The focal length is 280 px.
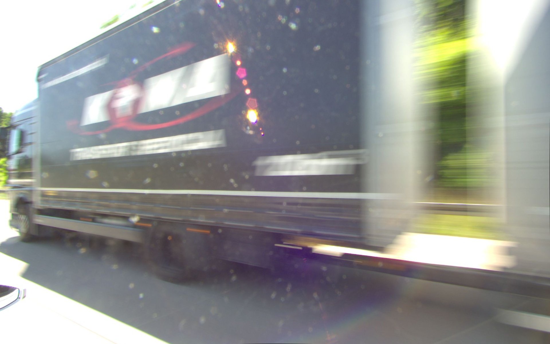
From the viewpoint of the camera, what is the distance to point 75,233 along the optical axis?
5.51 metres

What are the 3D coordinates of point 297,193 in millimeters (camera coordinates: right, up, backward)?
(226, -162, -2862)

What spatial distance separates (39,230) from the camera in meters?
6.42

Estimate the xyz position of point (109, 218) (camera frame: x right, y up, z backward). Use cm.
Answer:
(-309, -73, -524)

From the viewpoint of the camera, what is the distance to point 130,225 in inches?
184

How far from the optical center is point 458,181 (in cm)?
1011

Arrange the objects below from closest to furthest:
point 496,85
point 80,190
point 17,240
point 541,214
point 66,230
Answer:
1. point 496,85
2. point 541,214
3. point 80,190
4. point 66,230
5. point 17,240

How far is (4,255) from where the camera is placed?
5.60 m

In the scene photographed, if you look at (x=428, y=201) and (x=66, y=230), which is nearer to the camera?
(x=428, y=201)

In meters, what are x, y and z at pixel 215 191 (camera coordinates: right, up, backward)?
(-0.74, -0.18, -3.49)

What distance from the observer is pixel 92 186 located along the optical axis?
17.0 ft

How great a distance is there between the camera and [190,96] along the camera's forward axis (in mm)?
3766

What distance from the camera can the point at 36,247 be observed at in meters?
6.30

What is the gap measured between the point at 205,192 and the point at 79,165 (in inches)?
132

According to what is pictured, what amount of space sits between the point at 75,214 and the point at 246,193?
167 inches

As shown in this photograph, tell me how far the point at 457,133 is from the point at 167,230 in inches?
431

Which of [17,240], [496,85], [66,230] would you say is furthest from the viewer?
[17,240]

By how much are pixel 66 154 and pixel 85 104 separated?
1.17 metres

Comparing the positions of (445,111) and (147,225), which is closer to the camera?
(147,225)

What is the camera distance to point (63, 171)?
19.2 feet

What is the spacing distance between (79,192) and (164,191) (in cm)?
248

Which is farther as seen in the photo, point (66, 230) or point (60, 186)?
point (66, 230)

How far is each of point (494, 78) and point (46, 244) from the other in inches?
327
